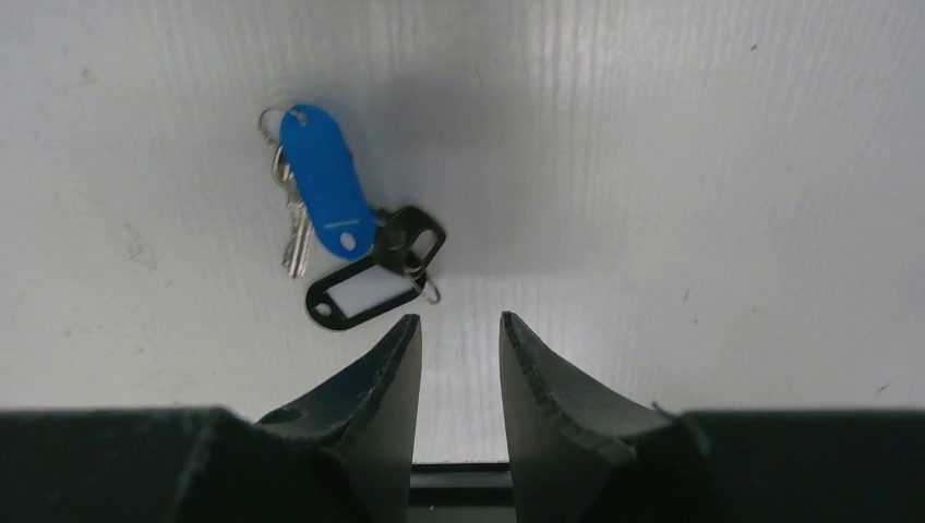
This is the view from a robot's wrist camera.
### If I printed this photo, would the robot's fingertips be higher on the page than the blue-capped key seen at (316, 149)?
no

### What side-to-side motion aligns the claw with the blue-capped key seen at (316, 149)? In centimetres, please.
4.1 cm left

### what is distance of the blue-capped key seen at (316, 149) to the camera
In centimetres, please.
13.6 cm

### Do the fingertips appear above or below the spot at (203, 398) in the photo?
above

